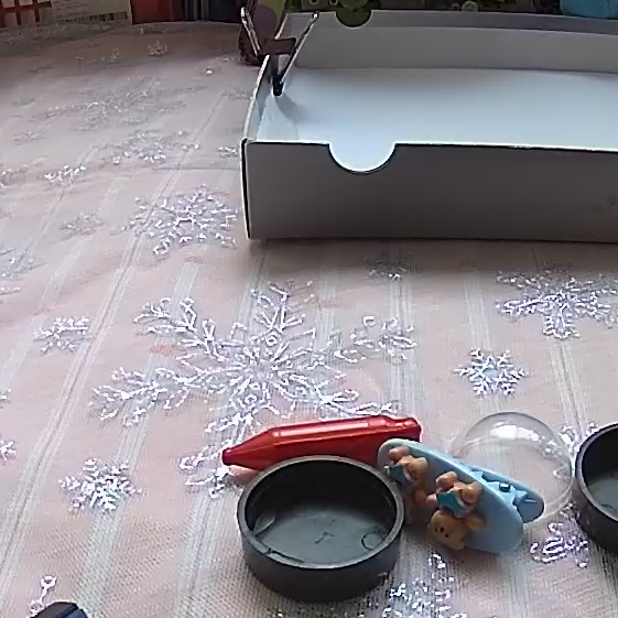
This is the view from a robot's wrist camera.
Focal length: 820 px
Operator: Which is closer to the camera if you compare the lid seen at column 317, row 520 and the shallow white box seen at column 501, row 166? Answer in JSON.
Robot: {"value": "lid"}
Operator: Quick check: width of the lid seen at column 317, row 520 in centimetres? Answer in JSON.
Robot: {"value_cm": 3.4}
